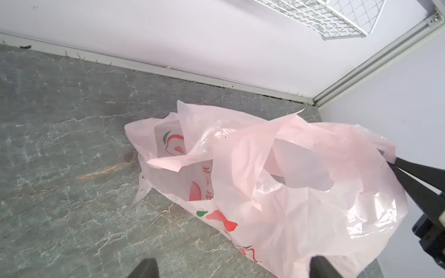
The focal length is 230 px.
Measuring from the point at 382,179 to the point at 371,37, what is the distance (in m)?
0.55

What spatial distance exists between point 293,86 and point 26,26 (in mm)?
629

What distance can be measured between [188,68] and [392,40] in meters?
0.57

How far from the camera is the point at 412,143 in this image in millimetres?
615

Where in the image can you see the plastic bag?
(287,219)

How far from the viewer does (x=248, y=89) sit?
2.045 ft

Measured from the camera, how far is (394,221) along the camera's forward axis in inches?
7.61

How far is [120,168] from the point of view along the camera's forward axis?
1.170ft

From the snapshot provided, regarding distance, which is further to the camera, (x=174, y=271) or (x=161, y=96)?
(x=161, y=96)

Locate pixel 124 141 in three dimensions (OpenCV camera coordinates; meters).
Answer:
(-0.159, 0.004, 0.377)

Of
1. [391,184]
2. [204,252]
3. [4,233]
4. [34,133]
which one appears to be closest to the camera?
[391,184]

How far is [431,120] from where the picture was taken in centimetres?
58.7

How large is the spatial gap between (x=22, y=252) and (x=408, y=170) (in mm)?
402

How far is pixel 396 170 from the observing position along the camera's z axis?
0.20m

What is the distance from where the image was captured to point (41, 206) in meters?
0.29

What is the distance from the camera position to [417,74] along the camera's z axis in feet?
2.00

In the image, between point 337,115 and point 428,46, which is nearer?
point 428,46

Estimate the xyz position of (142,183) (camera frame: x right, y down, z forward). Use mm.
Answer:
(-125, 66, 366)
